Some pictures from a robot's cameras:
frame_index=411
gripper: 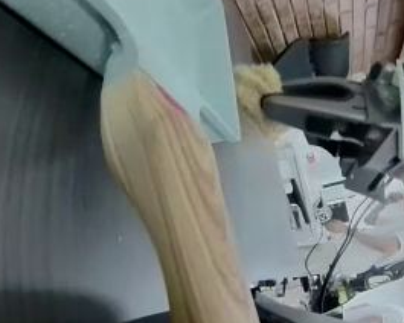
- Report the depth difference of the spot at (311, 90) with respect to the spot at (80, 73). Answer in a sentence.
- The front-to-back separation from the spot at (80, 73) back to the spot at (311, 90) is 115 mm.
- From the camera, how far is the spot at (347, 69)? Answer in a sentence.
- The estimated depth of the spot at (347, 69) from the camera is 949 mm.
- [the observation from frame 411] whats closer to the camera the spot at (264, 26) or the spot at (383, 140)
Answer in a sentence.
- For the spot at (264, 26) versus the spot at (383, 140), closer to the camera is the spot at (383, 140).
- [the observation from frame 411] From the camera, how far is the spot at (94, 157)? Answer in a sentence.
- The camera sees the spot at (94, 157) at a depth of 92 mm.
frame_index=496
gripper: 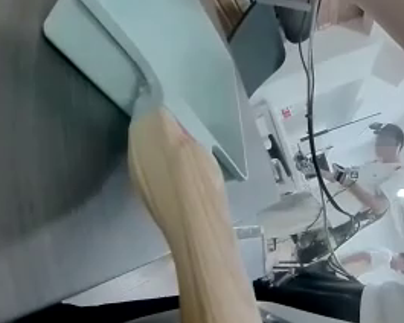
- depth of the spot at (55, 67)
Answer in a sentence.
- Relative to the camera, the spot at (55, 67) sits at a depth of 91 mm.
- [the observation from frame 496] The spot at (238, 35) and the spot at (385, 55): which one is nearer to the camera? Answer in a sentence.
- Between the spot at (238, 35) and the spot at (385, 55), the lens is nearest to the spot at (238, 35).
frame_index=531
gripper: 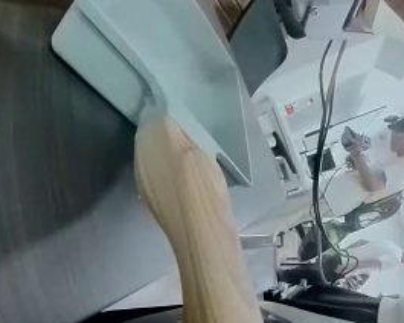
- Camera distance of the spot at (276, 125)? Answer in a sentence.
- The camera sees the spot at (276, 125) at a depth of 1297 mm.
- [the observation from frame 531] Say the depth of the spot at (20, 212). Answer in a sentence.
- The spot at (20, 212) lies at roughly 63 mm from the camera.
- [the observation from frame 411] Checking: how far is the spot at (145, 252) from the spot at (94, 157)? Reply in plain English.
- Straight-line distance, the spot at (145, 252) to the spot at (94, 157): 48 mm.
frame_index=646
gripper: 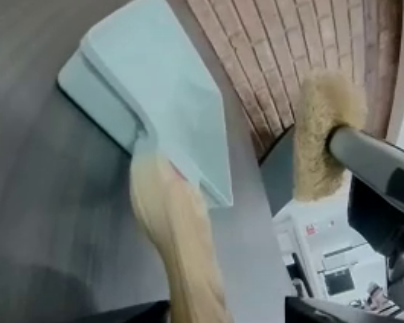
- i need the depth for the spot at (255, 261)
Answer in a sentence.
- Seen from the camera, the spot at (255, 261) lies at a depth of 326 mm.
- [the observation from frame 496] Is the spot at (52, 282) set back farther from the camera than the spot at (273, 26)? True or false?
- false
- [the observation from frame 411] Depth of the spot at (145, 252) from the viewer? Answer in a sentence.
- Along the camera's viewing axis, the spot at (145, 252) is 102 mm out.
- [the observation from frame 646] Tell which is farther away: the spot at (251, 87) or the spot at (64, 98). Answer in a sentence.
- Of the spot at (251, 87) and the spot at (64, 98), the one sitting further away is the spot at (251, 87).
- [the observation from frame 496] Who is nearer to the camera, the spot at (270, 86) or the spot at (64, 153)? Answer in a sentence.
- Depth-wise, of the spot at (270, 86) and the spot at (64, 153), the nearer is the spot at (64, 153).
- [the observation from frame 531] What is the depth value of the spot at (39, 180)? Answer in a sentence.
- From the lens, the spot at (39, 180) is about 73 mm away.
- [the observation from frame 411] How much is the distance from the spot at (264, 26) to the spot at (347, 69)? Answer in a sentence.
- The spot at (264, 26) and the spot at (347, 69) sit about 467 mm from each other.
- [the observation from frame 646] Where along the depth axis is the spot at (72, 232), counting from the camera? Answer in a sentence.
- The depth at the spot at (72, 232) is 89 mm.
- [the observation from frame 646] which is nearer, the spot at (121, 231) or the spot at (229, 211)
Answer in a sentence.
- The nearer to the camera, of the spot at (121, 231) and the spot at (229, 211), is the spot at (121, 231).
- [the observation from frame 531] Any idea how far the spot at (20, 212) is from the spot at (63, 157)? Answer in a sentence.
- Going straight from the spot at (20, 212) to the spot at (63, 157) covers 29 mm.
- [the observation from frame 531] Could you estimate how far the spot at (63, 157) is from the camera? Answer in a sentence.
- In camera coordinates, the spot at (63, 157) has a depth of 86 mm.
